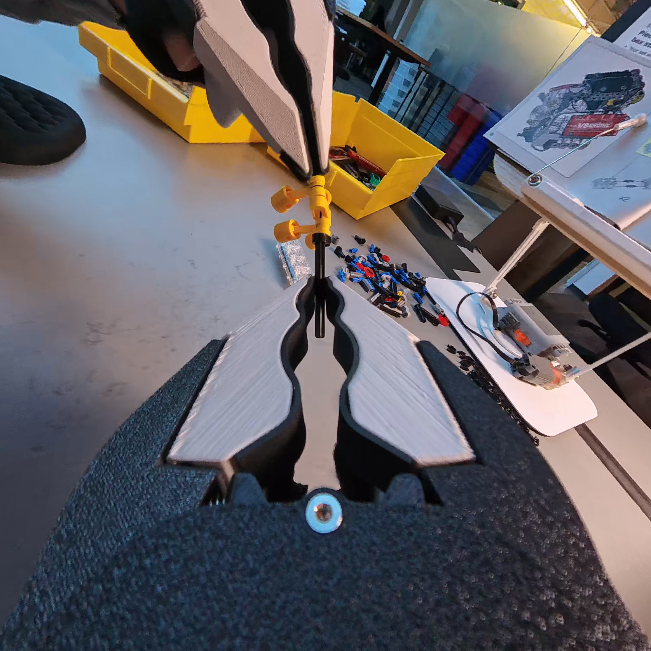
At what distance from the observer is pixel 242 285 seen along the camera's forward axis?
27.1 centimetres

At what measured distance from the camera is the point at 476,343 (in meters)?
0.37

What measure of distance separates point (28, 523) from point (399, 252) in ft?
1.44

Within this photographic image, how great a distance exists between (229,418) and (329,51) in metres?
0.16

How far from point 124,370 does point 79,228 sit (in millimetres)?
134

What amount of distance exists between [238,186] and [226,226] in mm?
97

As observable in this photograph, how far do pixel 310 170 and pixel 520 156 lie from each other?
30.8 centimetres

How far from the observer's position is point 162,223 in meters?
0.28

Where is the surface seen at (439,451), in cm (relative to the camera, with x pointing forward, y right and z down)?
(6.7, 2.4, 2.6)

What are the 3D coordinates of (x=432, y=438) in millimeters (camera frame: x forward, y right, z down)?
(70, 23, 24)

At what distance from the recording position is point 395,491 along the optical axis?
2.35 inches

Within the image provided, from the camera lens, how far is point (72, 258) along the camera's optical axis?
216mm

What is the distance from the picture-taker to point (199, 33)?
0.11 m

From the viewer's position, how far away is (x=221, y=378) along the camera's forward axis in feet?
0.27

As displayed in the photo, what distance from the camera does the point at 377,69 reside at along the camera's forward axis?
4.25 m

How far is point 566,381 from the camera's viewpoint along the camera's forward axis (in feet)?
1.16

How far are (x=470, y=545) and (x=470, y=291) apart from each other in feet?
1.53

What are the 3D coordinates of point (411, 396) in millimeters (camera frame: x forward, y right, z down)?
(79, 21, 17)
